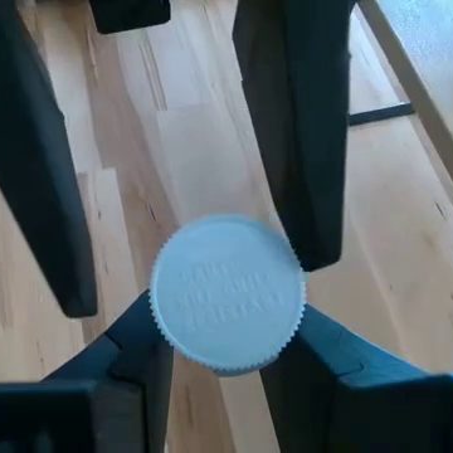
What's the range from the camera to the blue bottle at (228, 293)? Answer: The camera is 0.07m from the blue bottle at (228, 293).
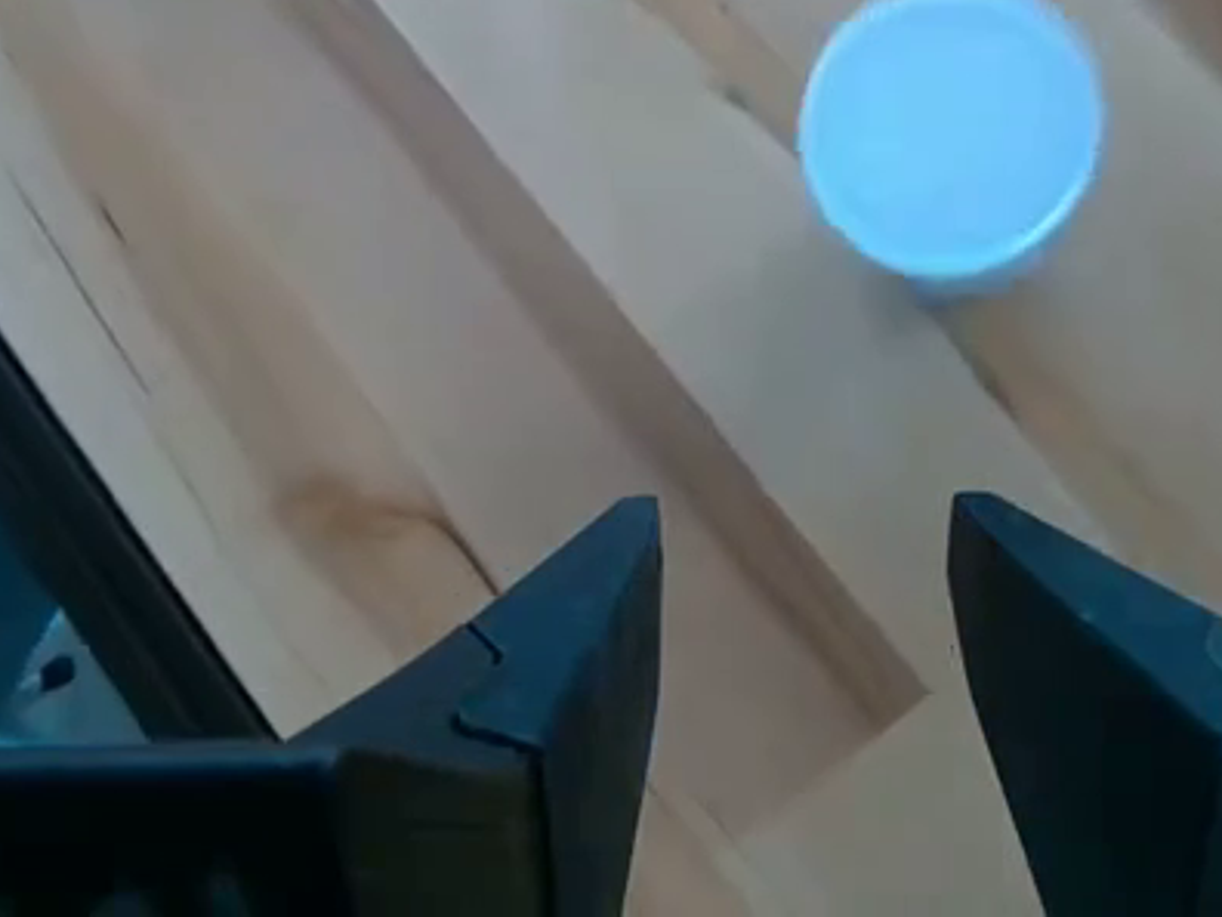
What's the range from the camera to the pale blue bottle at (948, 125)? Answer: The camera is 0.09m from the pale blue bottle at (948, 125).
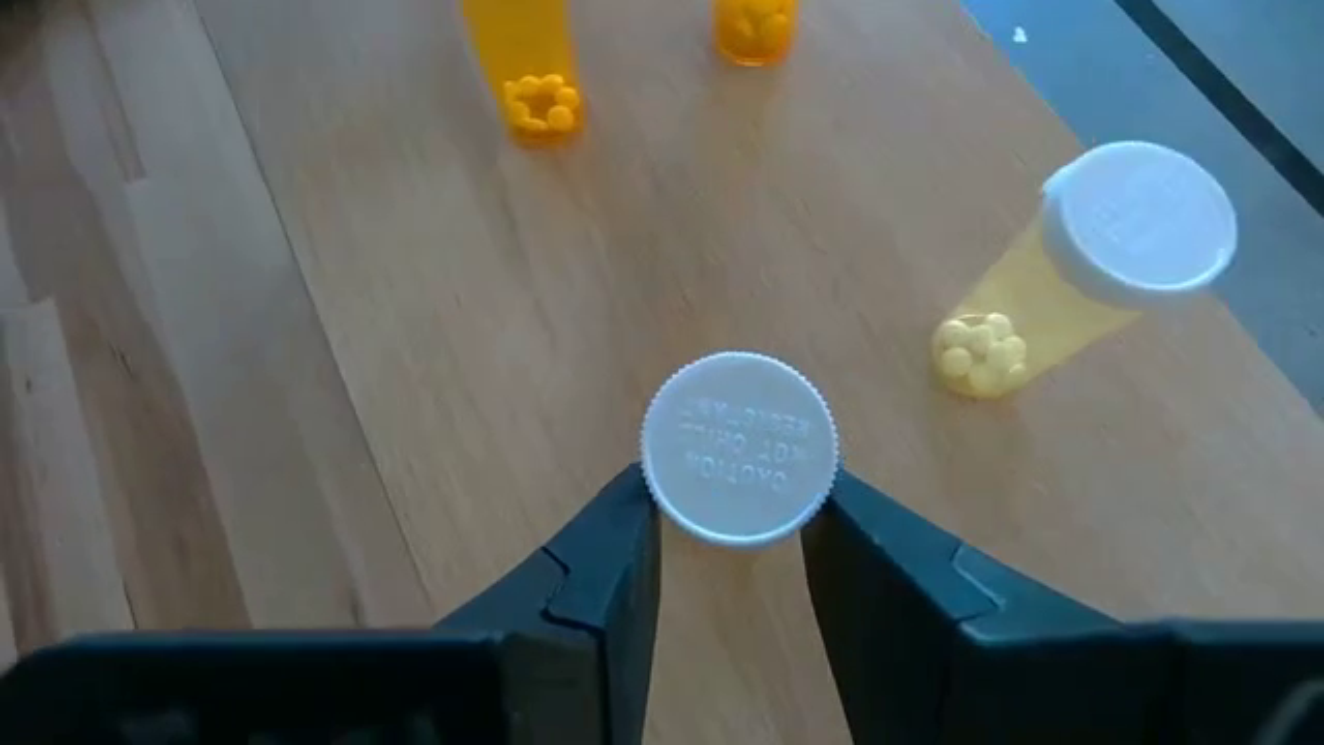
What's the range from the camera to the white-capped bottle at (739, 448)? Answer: The camera is 0.09m from the white-capped bottle at (739, 448).
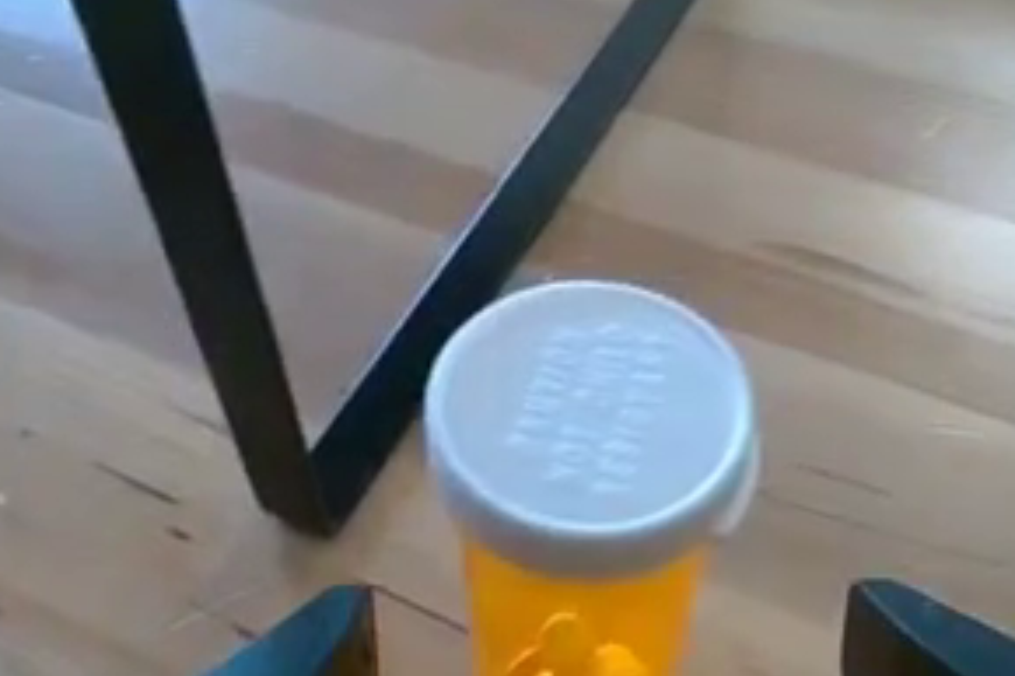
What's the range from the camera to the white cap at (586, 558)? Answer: The camera is 0.08m from the white cap at (586, 558).
